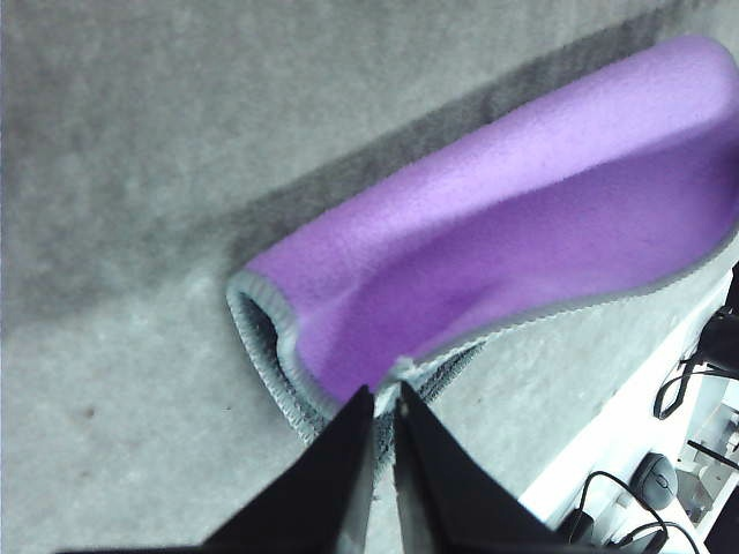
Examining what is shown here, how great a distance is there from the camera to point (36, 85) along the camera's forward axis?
101mm

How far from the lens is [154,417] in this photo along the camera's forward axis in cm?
14.8

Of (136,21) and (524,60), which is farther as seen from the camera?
(524,60)

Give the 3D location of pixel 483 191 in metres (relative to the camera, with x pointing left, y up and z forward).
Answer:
(-0.034, 0.029, 0.181)

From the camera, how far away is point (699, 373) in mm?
602

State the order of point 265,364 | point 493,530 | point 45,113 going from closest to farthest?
point 493,530, point 45,113, point 265,364

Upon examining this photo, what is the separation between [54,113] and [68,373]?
61 millimetres

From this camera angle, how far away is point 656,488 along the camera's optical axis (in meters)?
0.610

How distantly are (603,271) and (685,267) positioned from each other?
3.3 cm

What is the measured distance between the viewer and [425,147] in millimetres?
179

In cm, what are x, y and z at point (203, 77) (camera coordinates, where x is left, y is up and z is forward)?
(4.2, 4.6, 12.2)

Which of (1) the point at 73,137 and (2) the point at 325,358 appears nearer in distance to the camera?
(1) the point at 73,137

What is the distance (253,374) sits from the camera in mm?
166

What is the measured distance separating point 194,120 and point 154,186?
18mm

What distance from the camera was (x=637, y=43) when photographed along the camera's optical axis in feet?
0.819

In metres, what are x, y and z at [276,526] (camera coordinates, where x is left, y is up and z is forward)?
(0.014, -0.034, 0.071)

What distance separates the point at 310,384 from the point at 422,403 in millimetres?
49

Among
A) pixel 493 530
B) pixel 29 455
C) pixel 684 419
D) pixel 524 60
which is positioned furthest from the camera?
pixel 684 419

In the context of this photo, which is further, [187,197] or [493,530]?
[187,197]

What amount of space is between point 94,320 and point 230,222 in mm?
40

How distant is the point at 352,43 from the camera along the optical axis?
5.69 inches

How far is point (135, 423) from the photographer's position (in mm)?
144

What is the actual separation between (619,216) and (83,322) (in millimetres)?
181
